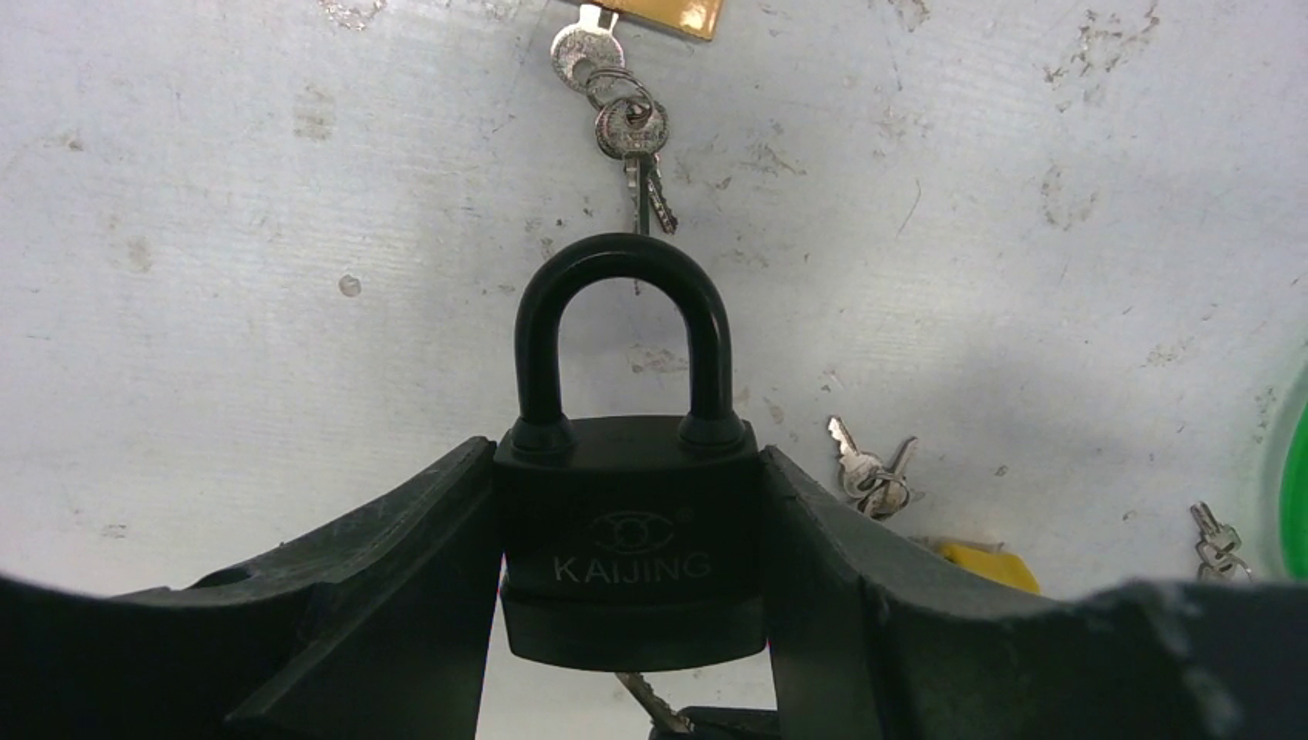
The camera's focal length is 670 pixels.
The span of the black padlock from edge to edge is 5.2 centimetres.
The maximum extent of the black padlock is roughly 8.6 centimetres.
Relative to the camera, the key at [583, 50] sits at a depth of 18.3 centimetres.
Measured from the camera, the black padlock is 12.8 centimetres away.
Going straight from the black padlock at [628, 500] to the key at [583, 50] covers 12.7 centimetres.
